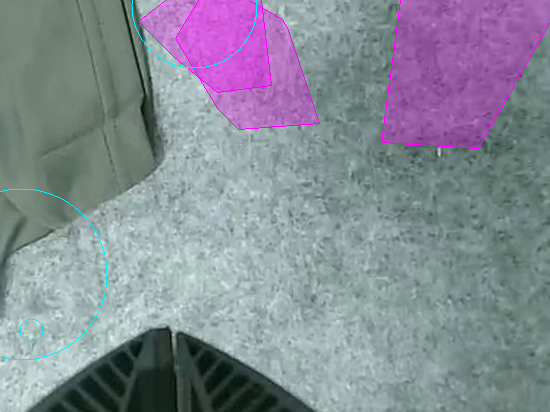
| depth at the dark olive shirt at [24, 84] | 21.8 centimetres. |
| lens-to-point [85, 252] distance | 23.0 centimetres. |
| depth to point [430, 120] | 23.3 centimetres. |
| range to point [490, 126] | 23.5 centimetres. |
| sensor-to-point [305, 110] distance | 23.0 centimetres. |
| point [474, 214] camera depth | 23.9 centimetres. |
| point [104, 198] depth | 22.7 centimetres. |
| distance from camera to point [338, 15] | 22.7 centimetres. |
